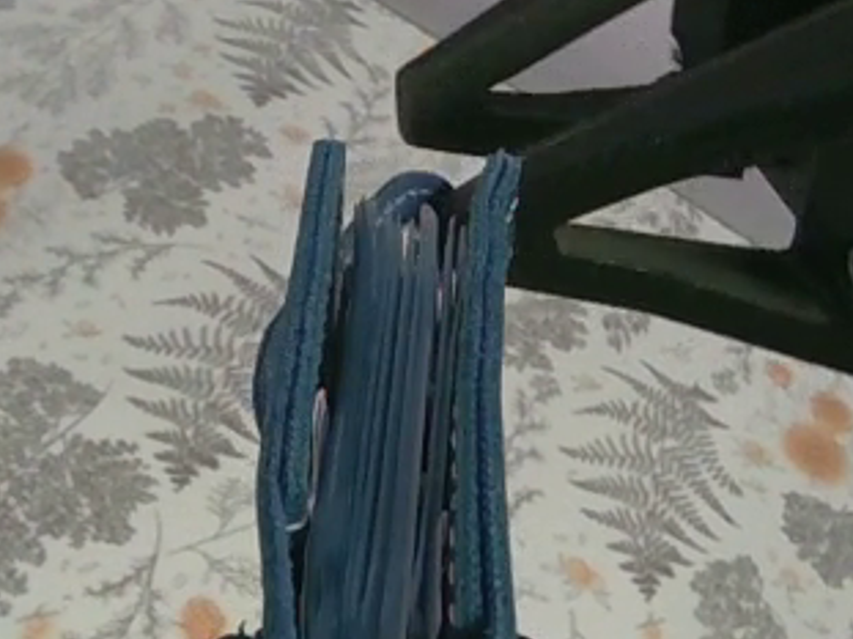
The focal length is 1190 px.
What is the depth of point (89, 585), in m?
0.489
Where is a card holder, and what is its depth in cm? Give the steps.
Pixel: (388, 558)
Edge pixels: (259, 522), (506, 522)
Size in the image = 506 - 259 = 247 px
Physical size: about 1.6 cm
Distance = focal length * physical size / size in the image = 1190 * 1.6 / 247 = 7.7 cm
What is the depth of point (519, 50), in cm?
20.0
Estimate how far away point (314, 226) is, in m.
0.109
